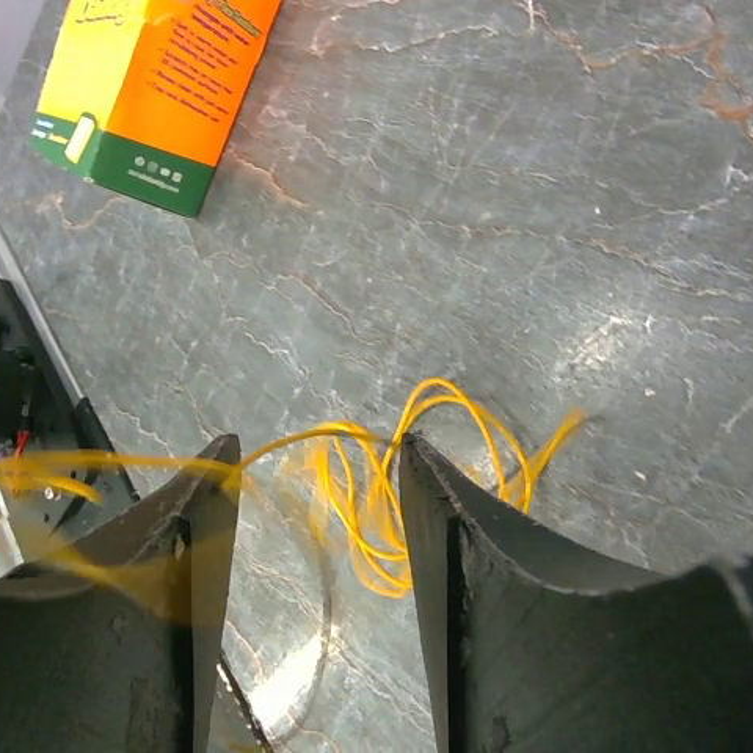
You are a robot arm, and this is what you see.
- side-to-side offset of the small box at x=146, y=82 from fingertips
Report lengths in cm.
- left: 7.7 cm
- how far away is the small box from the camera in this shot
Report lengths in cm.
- 27.6 cm
